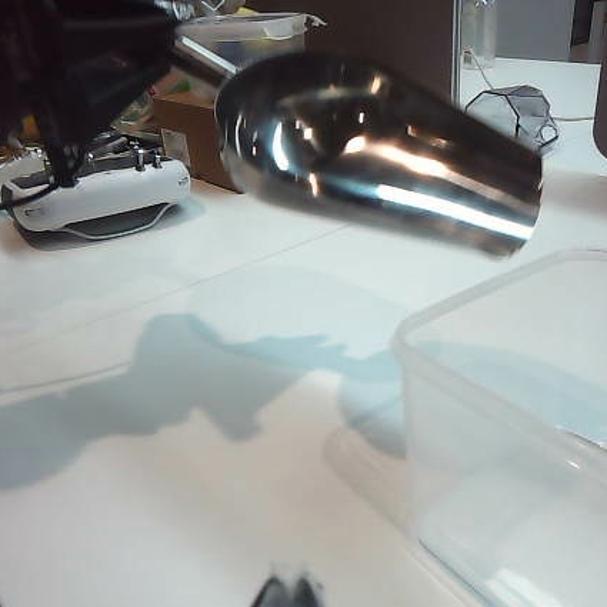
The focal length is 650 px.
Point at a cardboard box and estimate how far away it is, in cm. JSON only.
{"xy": [186, 120], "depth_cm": 78.6}
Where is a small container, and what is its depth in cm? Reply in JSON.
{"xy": [599, 399], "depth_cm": 35.4}
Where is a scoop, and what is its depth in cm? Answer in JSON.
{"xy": [326, 134], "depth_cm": 26.7}
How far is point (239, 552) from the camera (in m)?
0.296
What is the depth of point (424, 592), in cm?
27.3
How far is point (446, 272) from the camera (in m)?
0.545
